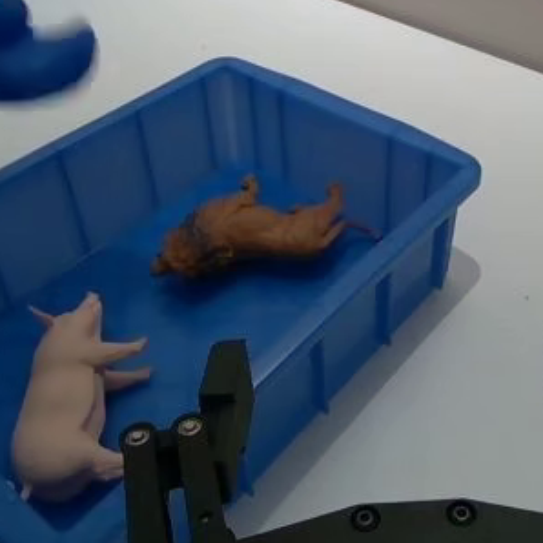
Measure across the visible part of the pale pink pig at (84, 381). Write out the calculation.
Real span ≈ 8.7 cm
Opposite edges: (68, 499), (97, 295)
Apparent span = sqrt((97 - 68)^2 + (499 - 295)^2) = 206 px
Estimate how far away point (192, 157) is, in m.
0.420
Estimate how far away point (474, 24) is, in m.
0.591
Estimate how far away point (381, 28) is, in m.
0.617
